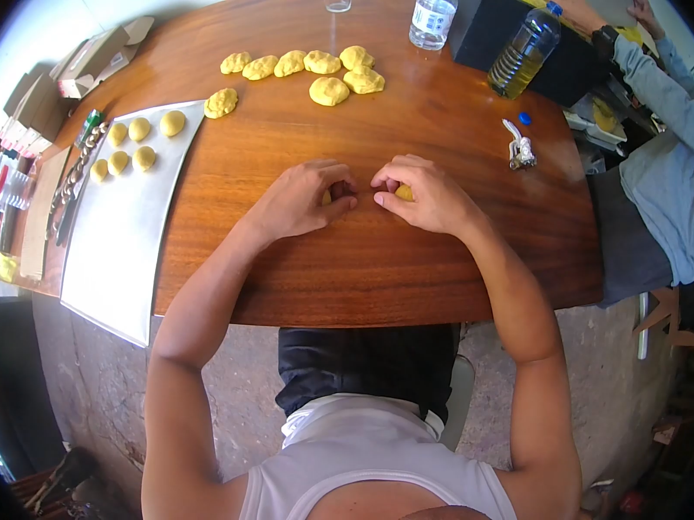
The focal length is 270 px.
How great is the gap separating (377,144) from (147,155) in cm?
39.6

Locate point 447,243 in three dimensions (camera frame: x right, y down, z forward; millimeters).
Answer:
(141, -24, 357)

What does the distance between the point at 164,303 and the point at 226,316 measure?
0.417ft

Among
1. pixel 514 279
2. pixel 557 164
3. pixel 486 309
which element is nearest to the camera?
pixel 514 279

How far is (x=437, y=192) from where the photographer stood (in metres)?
0.288

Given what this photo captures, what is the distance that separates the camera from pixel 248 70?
384mm

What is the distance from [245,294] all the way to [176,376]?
0.148 m

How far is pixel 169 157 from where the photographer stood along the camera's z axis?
360 millimetres

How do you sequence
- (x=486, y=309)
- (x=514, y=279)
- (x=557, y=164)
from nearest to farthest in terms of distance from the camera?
(x=514, y=279), (x=486, y=309), (x=557, y=164)

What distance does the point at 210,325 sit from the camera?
0.287 metres

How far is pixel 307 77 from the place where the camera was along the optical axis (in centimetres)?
39.5

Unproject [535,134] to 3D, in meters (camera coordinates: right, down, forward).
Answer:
(0.372, -0.249, 0.387)

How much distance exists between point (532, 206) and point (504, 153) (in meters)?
0.103

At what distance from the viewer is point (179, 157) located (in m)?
0.360

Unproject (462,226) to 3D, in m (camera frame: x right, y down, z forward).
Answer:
(0.134, -0.039, 0.288)

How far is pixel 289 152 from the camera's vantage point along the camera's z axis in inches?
14.58

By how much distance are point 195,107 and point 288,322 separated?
0.428 meters

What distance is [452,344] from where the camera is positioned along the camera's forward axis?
550 mm

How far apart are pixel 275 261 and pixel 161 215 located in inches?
8.33

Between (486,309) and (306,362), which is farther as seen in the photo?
(306,362)

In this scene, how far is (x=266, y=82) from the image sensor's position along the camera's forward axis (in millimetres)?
391

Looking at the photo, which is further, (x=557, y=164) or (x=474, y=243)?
(x=557, y=164)

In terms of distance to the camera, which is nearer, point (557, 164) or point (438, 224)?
point (438, 224)
